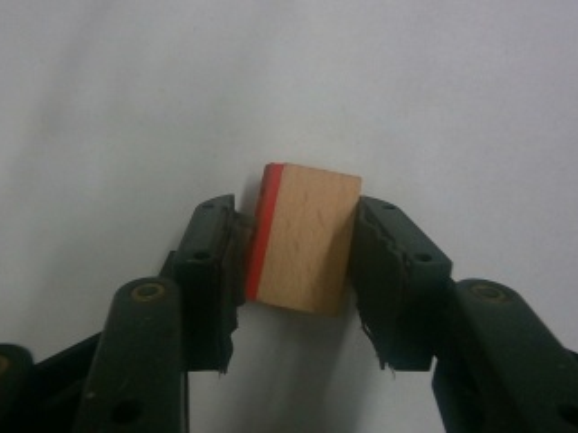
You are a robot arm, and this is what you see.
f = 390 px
**Question:** camera to the spot at 112,208 distance pls
(in cm) Answer in JSON.
**Answer:** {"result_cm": 11.0}

**Question:** camera to the small wooden block at 307,237 distance pls
(in cm) Answer in JSON.
**Answer:** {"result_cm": 9.4}

**Question:** camera to the spot at 550,55 distance pls
(in cm) Answer in JSON.
**Answer:** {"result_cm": 12.7}

**Question:** camera to the spot at 522,33 distance pls
(in cm) Answer in JSON.
**Answer:** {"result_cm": 12.8}

**Question:** camera to the spot at 56,195 distance pls
(in cm) Answer in JSON.
**Answer:** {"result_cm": 10.9}

**Question:** camera to the spot at 508,65 distance pls
(in cm) Answer in JSON.
**Answer:** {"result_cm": 12.6}

**Question:** Determine whether the spot at 302,228 is located at a distance greater than 20 centimetres from the camera. Answer in JSON.
**Answer:** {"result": false}

**Question:** I'd like the distance from the camera to the spot at 71,305. (in cm) Answer in JSON.
**Answer:** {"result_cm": 10.4}

